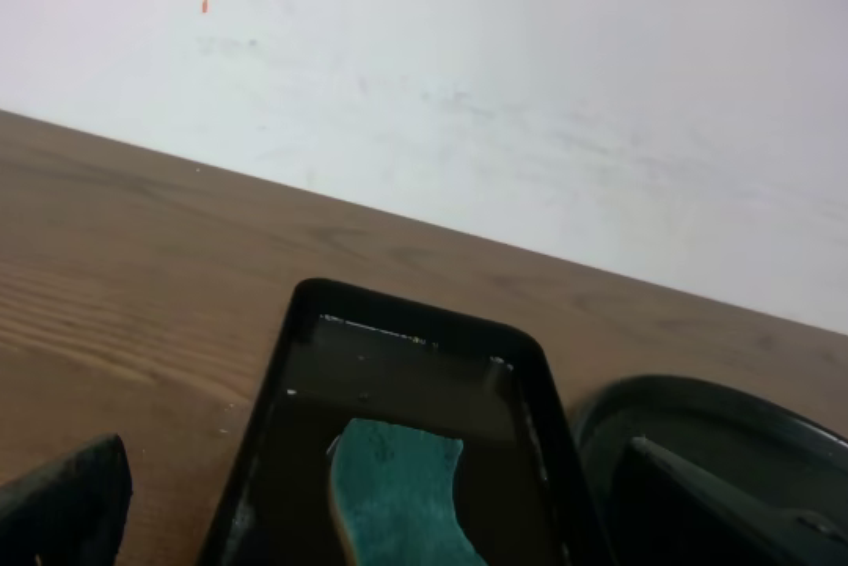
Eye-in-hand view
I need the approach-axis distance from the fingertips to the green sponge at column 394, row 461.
12.7 cm
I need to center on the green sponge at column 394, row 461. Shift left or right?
Right
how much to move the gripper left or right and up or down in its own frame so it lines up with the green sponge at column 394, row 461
1.1 cm to the right, 12.7 cm down
